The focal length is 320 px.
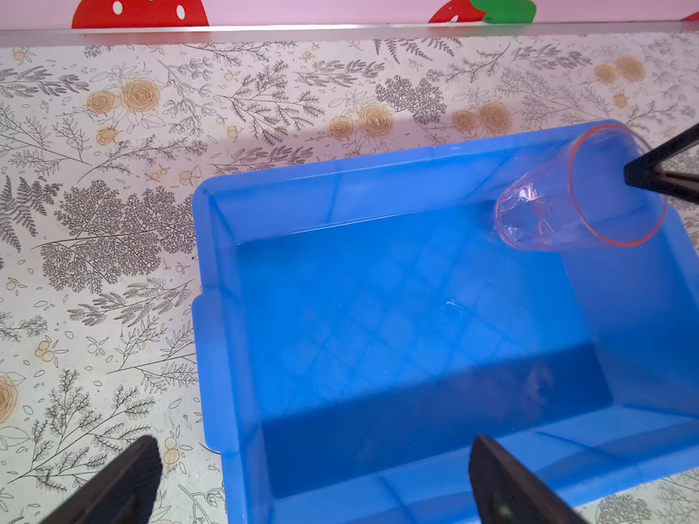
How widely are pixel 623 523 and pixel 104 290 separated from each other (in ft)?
1.696

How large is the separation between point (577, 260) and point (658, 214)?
7.8 cm

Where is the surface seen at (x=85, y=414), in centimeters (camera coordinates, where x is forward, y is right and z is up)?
(25.0, -22.7, -12.2)

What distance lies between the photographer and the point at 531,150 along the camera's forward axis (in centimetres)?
28.7

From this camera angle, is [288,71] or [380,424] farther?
[288,71]

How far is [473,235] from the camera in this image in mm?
354

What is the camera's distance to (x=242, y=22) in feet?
1.308

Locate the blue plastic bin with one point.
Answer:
(418,316)

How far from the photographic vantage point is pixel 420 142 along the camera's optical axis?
0.382 metres

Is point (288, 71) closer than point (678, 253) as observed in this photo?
No

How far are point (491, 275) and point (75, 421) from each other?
0.405 meters

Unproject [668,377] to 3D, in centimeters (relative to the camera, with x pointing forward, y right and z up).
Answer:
(29.0, 25.8, -8.9)

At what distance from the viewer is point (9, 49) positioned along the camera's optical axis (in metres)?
0.320

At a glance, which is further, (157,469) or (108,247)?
(108,247)

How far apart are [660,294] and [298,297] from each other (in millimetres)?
301

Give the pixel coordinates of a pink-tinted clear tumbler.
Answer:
(568, 201)

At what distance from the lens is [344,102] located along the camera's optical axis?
1.240ft

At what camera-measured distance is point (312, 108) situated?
0.368 metres

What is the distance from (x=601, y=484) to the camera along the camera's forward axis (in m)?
0.216
